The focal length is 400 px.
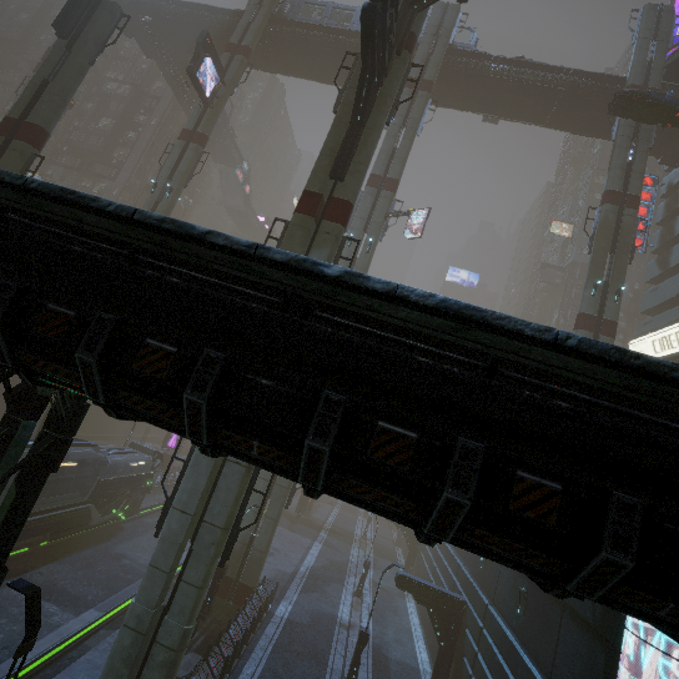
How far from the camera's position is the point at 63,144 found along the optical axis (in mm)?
55599

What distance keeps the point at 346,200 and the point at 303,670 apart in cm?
2126

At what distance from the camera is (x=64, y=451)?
7.30 meters

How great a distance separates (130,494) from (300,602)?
13379 millimetres

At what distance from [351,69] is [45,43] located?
7005 centimetres

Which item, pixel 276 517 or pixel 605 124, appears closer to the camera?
pixel 276 517

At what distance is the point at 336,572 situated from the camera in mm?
33272

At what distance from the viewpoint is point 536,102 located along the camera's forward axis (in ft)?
108

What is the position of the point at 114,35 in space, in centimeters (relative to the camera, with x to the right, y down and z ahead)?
(-3548, -4780, 5997)

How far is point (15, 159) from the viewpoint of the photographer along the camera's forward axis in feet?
58.6

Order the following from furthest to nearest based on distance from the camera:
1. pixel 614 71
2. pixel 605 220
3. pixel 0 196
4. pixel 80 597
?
pixel 614 71 > pixel 605 220 > pixel 80 597 > pixel 0 196

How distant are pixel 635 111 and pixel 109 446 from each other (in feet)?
184

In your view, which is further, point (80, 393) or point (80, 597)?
point (80, 597)

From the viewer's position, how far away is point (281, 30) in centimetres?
3440

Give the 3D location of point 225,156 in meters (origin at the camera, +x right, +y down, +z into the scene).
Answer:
(-16.73, -26.72, 56.70)

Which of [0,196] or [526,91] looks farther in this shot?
[526,91]

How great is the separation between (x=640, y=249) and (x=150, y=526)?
4781 cm

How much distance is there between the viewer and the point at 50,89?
18.7 m

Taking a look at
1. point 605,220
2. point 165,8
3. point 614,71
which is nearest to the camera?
point 605,220

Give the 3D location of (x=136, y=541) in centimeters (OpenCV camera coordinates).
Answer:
(-1417, 1395, 2821)

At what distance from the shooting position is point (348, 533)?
46968 millimetres

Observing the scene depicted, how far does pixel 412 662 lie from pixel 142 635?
17.6m

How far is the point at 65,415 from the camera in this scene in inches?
282
